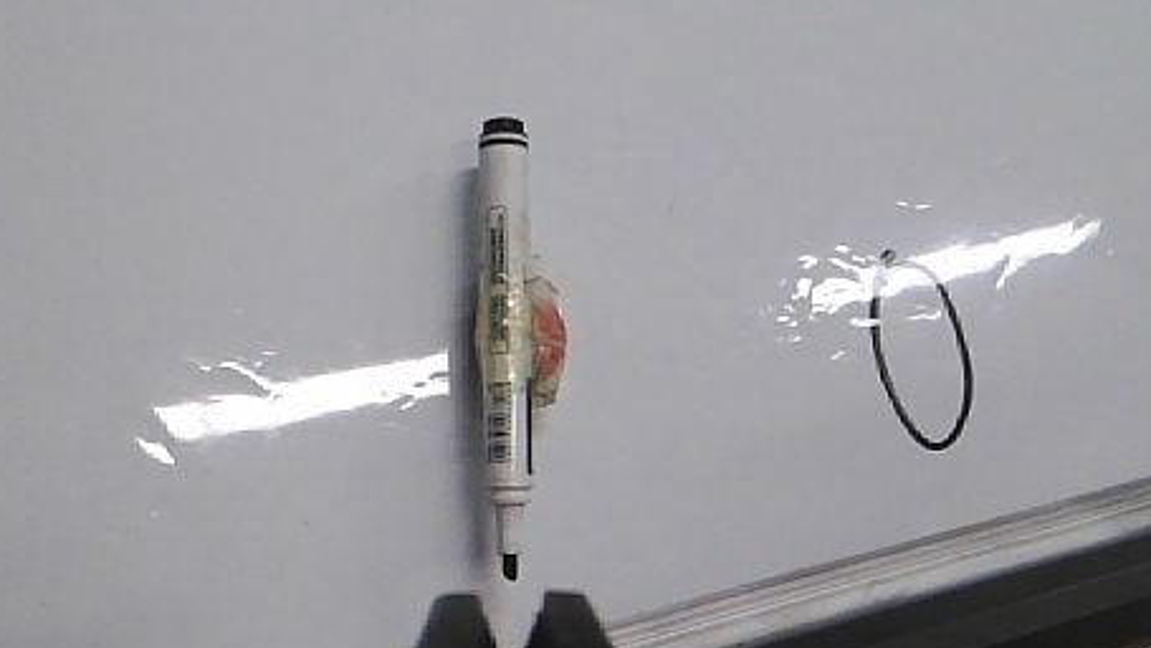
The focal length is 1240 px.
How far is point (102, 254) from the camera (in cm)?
35.3
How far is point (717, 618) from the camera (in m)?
0.40
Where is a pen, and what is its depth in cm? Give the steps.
Location: (502, 145)
Edges: (504, 117), (504, 575)
Size in pixels = 575 − 117 = 458 px
Physical size ≈ 13.6 cm
Depth = focal length × physical size / size in pixels = 1240 × 13.6 / 458 = 36.8 cm
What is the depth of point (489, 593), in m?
0.38
